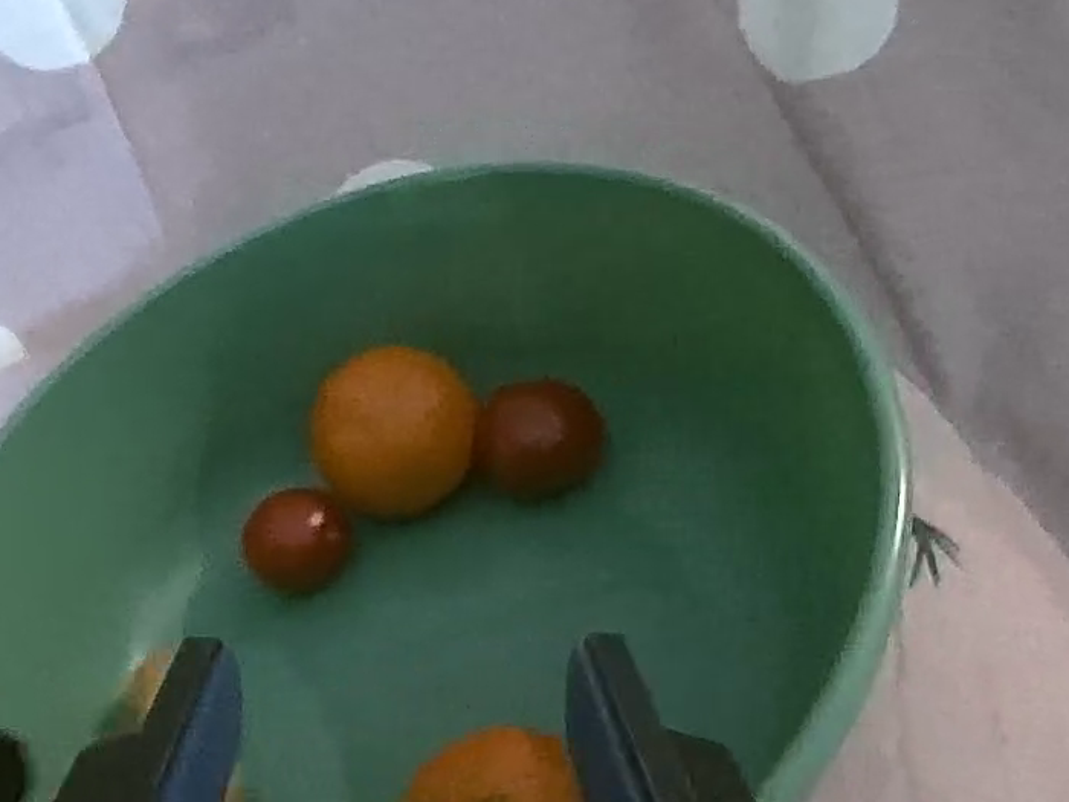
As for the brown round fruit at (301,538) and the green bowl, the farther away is the brown round fruit.
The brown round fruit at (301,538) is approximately 30 mm in width.
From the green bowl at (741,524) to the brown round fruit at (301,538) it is 112 mm.
